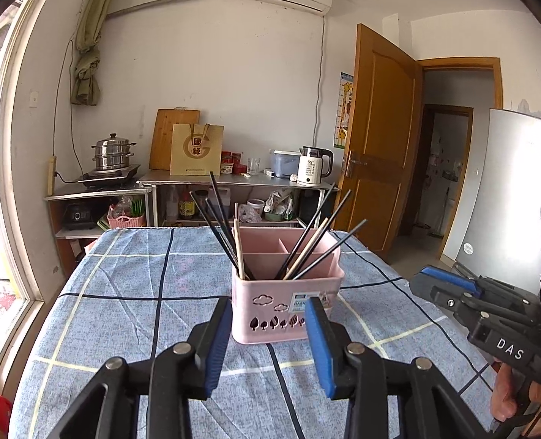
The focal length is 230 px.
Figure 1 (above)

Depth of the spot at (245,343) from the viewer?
Approximately 1.0 feet.
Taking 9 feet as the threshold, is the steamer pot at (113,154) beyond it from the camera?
no
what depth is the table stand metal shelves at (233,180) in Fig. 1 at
Approximately 4.4 feet.
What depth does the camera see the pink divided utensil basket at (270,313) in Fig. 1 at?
It's roughly 1.0 feet from the lens.
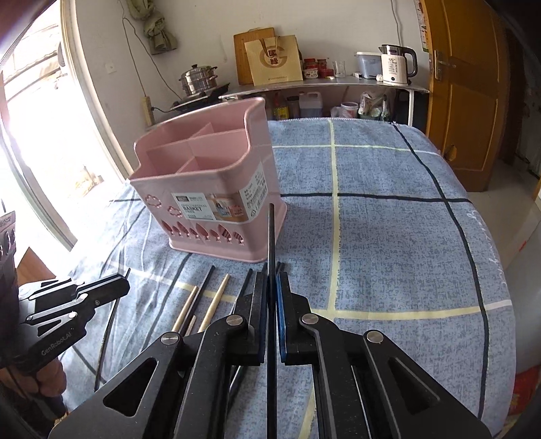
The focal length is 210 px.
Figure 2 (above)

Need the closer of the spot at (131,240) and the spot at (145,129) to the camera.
I'd say the spot at (131,240).
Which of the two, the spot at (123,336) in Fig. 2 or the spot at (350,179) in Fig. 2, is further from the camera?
The spot at (350,179) in Fig. 2 is deeper.
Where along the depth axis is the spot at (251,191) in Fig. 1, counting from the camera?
5.8 feet, roughly.
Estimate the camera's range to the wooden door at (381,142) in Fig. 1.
The camera is 4.9 feet from the wooden door at (381,142) in Fig. 1.
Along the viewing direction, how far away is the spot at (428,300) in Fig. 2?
I'd estimate 0.4 feet.
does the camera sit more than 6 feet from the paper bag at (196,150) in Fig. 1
no
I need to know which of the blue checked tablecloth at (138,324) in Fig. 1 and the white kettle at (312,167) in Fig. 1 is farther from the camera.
The white kettle lies farther out.
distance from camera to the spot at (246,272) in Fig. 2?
Around 0.7 feet.
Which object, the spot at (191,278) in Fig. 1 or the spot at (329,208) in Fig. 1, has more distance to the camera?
The spot at (329,208) in Fig. 1 is more distant.
